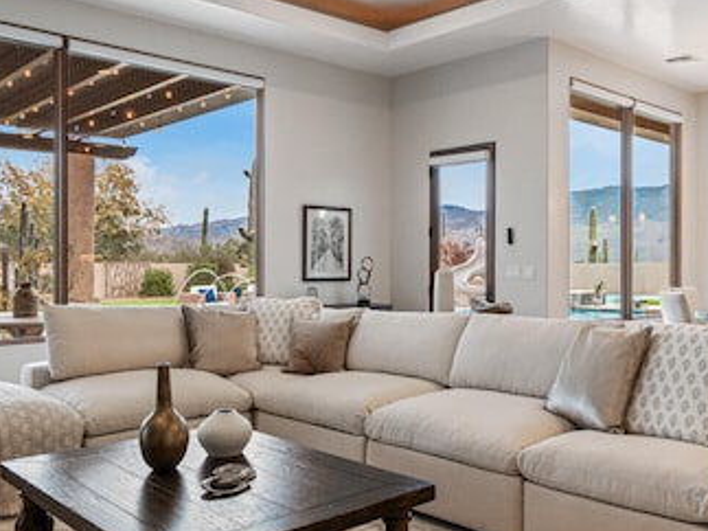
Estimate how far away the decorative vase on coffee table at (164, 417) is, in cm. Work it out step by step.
Edge pixels: (164, 363), (163, 475)
True size ≈ 39.7 cm
Size in the image = √((164 - 163)² + (475 - 363)²) = 112 px
Focal length ≈ 740 px
Distance = focal length × true size / size in the image = 740 × 39.7 / 112 = 262.3 cm
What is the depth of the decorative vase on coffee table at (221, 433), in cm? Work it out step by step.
Edge pixels: (196, 432), (253, 432)
True size ≈ 21.6 cm
Size in the image = 253 - 196 = 57 px
Distance = focal length × true size / size in the image = 740 × 21.6 / 57 = 280.4 cm
